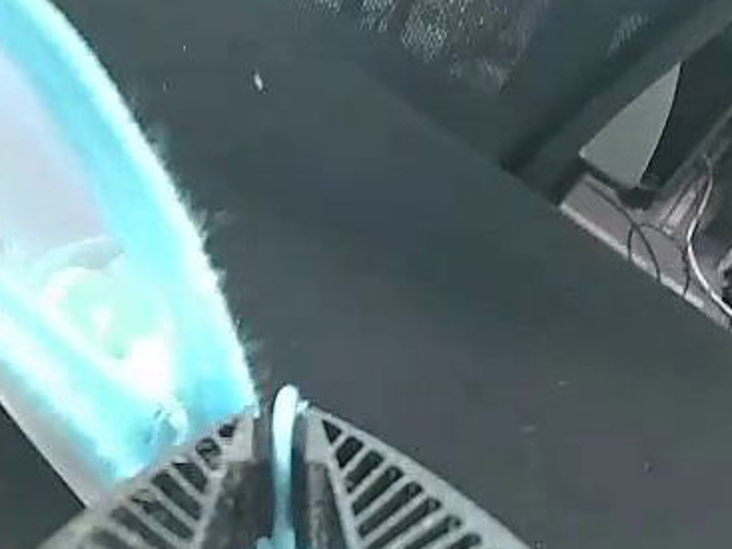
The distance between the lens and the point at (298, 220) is 40.8 cm.
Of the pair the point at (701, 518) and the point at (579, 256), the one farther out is the point at (579, 256).
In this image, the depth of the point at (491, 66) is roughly 54.4 cm.
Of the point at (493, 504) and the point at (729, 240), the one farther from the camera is the point at (729, 240).
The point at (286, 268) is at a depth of 39.0 cm.
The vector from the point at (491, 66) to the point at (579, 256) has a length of 15.1 cm.
